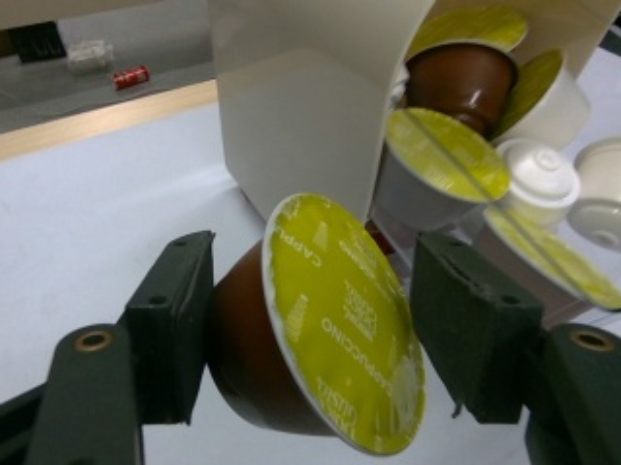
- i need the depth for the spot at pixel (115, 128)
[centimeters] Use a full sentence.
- Seen from the camera, the spot at pixel (115, 128) lies at a depth of 40.4 cm.
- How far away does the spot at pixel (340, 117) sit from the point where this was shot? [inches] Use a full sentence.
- The z-distance from the camera to the spot at pixel (340, 117) is 6.6 in.
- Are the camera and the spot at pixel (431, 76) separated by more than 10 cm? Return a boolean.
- true
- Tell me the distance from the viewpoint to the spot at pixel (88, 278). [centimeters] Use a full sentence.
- In camera coordinates, the spot at pixel (88, 278) has a depth of 27.6 cm.
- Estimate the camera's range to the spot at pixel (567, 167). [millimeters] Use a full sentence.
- Measured from the camera, the spot at pixel (567, 167) is 177 mm away.
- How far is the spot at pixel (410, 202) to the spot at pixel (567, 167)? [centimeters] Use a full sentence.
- The distance separating the spot at pixel (410, 202) and the spot at pixel (567, 167) is roughly 6.9 cm.
